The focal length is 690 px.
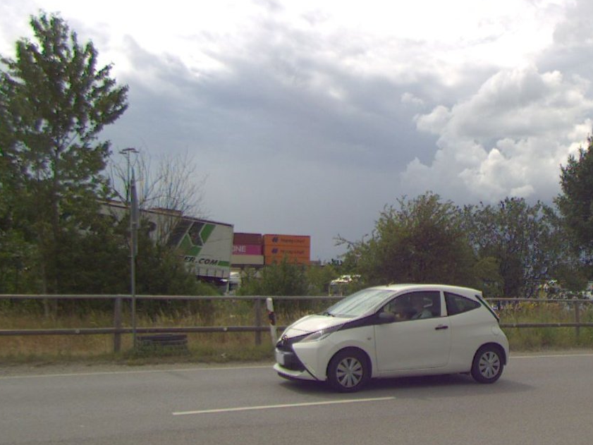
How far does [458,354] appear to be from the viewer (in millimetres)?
9921

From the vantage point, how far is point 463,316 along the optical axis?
10.1m

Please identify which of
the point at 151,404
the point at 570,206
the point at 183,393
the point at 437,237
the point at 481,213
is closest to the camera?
the point at 151,404

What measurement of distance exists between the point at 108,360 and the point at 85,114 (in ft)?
42.0

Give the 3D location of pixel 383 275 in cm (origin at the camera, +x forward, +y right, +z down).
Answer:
(2380, 305, 175)

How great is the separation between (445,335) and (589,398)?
227 cm

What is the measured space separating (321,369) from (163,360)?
2768mm

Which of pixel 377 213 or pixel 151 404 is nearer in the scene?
pixel 151 404

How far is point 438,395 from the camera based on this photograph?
8459 millimetres

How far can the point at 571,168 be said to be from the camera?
156 ft

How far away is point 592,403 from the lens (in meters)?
7.98

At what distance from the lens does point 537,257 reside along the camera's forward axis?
26653mm

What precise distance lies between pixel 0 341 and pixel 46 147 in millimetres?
9923

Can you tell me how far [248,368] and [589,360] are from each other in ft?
21.1

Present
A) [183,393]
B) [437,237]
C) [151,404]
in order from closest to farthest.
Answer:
1. [151,404]
2. [183,393]
3. [437,237]

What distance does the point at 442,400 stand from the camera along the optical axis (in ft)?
27.1

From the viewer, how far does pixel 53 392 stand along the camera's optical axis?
905 cm

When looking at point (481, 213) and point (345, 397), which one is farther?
point (481, 213)

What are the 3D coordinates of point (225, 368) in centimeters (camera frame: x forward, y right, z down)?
(1107, -108, 220)

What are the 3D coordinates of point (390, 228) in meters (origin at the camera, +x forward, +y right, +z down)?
(23.22, 3.19, 0.19)

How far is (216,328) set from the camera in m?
15.6

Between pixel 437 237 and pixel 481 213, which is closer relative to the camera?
pixel 437 237

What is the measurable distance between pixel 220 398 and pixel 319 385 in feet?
5.39
